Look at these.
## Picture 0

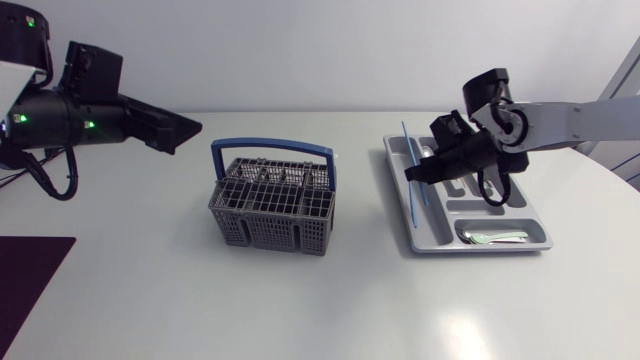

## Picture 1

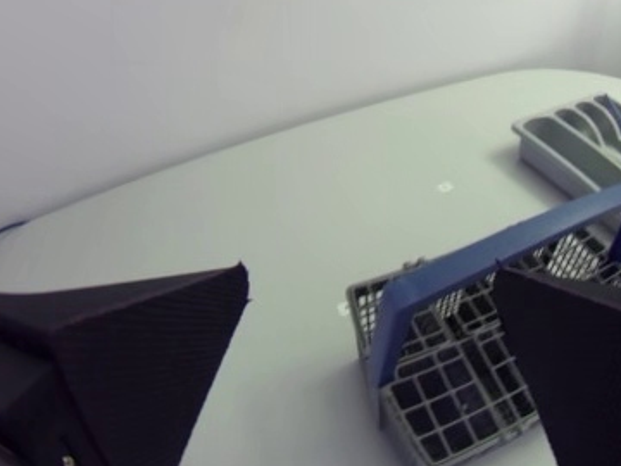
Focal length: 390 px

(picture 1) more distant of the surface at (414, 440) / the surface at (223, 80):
The surface at (223, 80)
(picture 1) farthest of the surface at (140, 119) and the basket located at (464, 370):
The surface at (140, 119)
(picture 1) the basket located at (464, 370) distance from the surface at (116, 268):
45.2 centimetres
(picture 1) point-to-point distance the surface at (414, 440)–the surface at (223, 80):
57.2 centimetres
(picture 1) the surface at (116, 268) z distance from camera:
49.4 centimetres
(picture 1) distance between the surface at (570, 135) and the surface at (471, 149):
16.5 centimetres
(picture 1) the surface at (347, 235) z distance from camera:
48.9 centimetres
